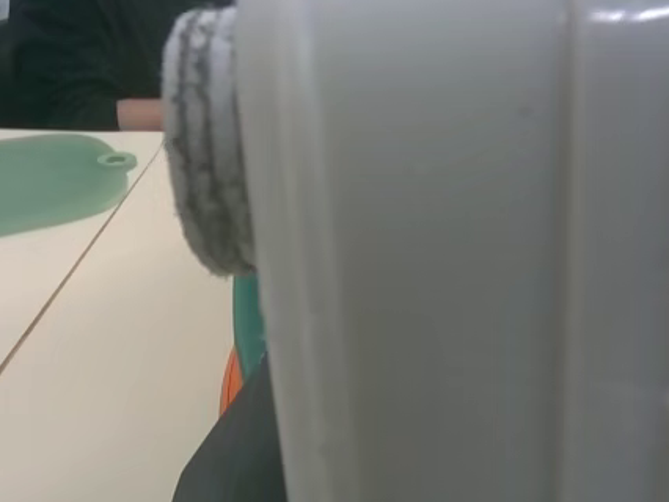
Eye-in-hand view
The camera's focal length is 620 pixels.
Looking through the camera, the spot at pixel <250, 482> is about 2.4 inches away.
Looking through the camera, the spot at pixel <239, 493> is about 2.4 inches away.
Looking through the camera, the spot at pixel <451, 18> is about 2.2 inches away.
Looking through the camera, the spot at pixel <586, 198> is about 2.2 inches away.
